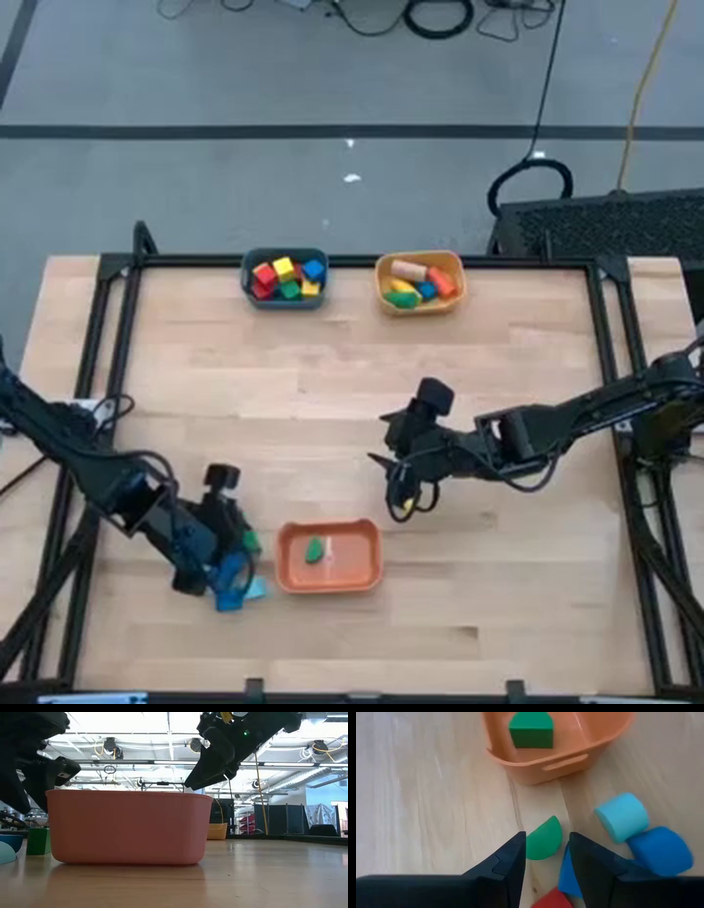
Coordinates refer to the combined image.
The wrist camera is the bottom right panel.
Query: Would a 0.02 metres slot accommodate the light blue cylinder at (622,816) widthwise?
Options: Yes | No
Result: No
Query: From the camera, how far is the blue block at (660,850)?
Options: 0.13 metres | 0.21 metres
Result: 0.13 metres
Query: Depth to the green half-round block at (542,838), please.
Options: 0.13 metres | 0.08 metres | 0.05 metres
Result: 0.13 metres
